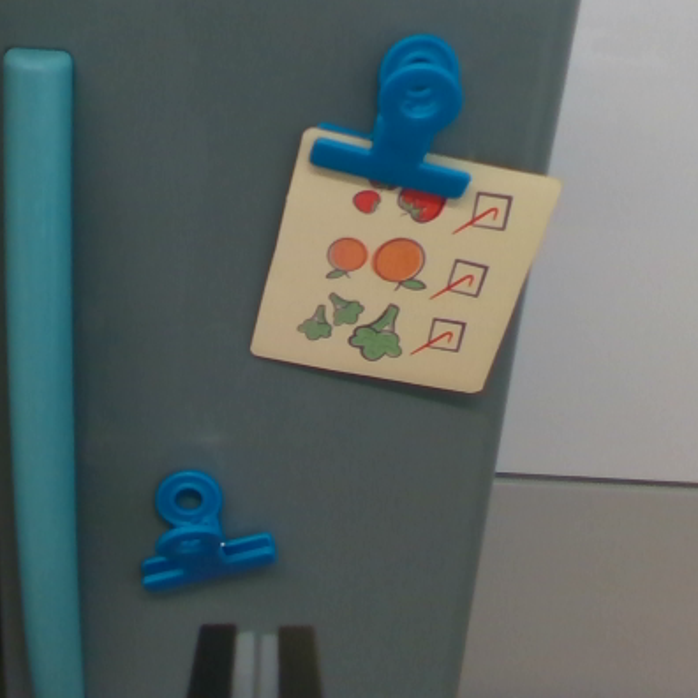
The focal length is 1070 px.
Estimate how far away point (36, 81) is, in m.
0.303
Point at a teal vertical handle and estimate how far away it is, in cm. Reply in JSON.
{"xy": [41, 372], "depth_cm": 33.0}
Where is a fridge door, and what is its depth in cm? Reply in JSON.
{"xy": [270, 92], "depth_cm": 31.3}
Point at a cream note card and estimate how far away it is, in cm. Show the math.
Pixel: (404, 279)
Edges: (278, 240), (518, 290)
Span in the image = √((518 − 278)² + (290 − 240)²) = 245 px
Physical span ≈ 7.4 cm
Distance = focal length × physical span / span in the image = 1070 × 7.4 / 245 = 32.3 cm
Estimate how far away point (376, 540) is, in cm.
38.2
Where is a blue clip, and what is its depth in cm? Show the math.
Pixel: (408, 110)
Edges: (386, 182), (422, 35)
Span in the image = √((422 − 386)² + (182 − 35)²) = 151 px
Physical span ≈ 4.2 cm
Distance = focal length × physical span / span in the image = 1070 × 4.2 / 151 = 29.8 cm
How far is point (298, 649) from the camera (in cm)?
14.0
